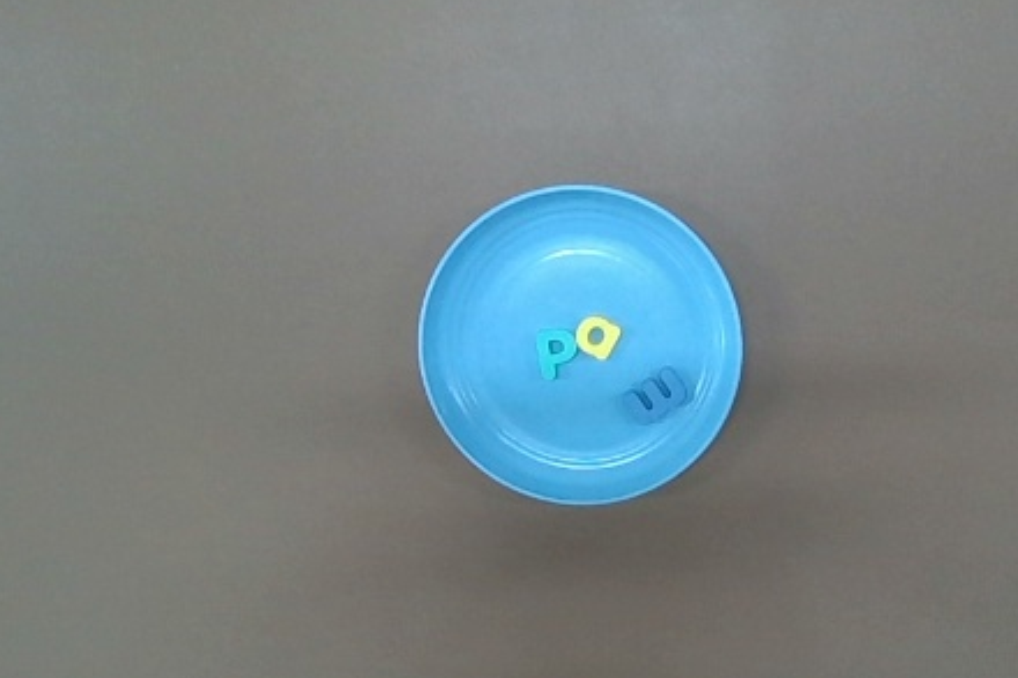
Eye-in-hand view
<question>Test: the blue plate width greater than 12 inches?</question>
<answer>No</answer>
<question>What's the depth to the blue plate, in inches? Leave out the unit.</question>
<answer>22.1</answer>
